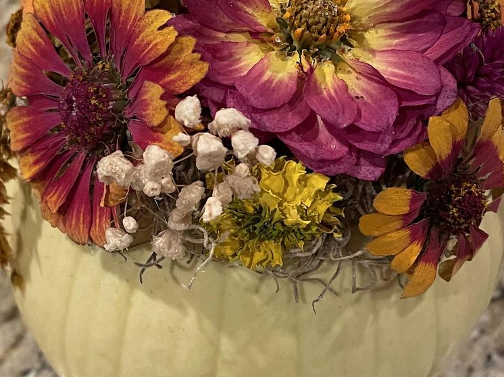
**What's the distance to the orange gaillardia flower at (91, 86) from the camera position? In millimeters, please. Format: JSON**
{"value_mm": 293}

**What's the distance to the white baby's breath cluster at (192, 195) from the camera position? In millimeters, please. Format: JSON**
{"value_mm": 283}

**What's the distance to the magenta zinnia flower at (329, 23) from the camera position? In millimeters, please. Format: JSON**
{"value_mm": 291}

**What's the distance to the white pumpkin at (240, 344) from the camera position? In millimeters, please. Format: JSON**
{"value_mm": 312}

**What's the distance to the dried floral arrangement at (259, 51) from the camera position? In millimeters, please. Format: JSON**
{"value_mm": 296}

